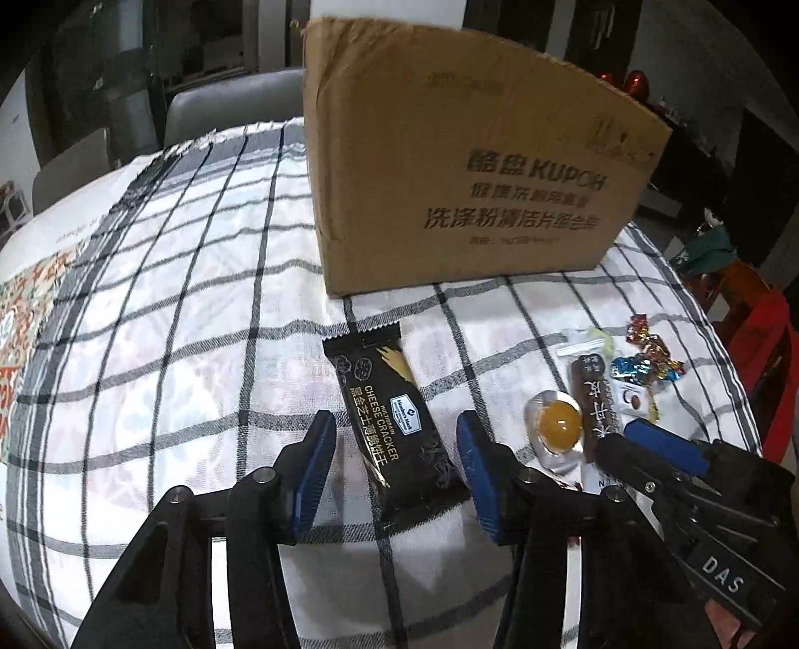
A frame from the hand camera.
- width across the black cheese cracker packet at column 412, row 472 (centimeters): 3.4
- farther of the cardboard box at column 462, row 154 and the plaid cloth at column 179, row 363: plaid cloth
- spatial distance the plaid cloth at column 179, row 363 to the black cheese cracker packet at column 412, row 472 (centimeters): 14.2
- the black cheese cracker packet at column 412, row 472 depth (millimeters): 119
